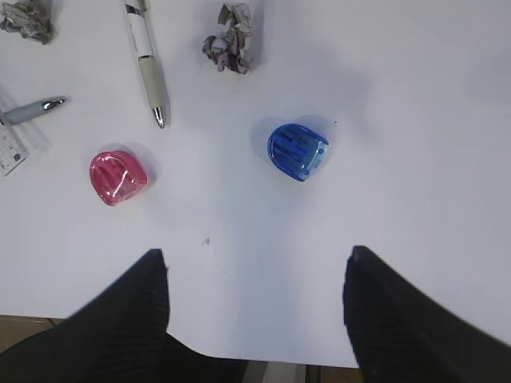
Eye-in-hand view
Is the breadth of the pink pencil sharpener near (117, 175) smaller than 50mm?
yes

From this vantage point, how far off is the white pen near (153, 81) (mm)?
299mm

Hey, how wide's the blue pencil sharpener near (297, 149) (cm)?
4.0cm

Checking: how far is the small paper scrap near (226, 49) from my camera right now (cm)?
27.7cm

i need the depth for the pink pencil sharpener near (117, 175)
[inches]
12.0in

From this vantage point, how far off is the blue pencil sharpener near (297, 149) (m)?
0.280m

